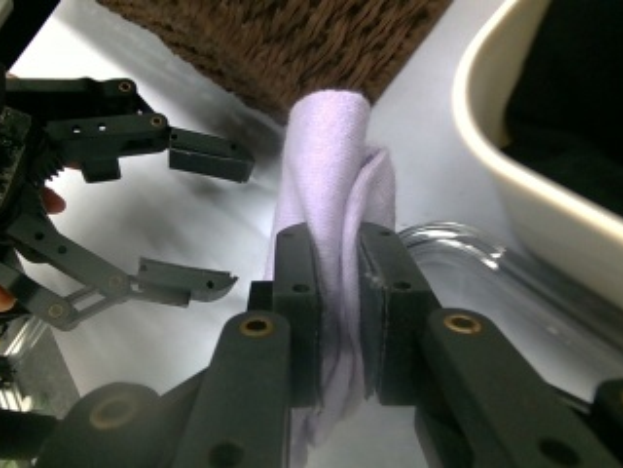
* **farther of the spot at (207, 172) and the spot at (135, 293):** the spot at (207, 172)
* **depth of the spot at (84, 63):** 0.345 m
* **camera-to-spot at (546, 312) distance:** 0.142 m
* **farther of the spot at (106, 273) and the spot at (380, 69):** the spot at (380, 69)
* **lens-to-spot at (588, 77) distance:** 0.096 m
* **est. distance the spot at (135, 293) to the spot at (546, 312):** 0.148 m
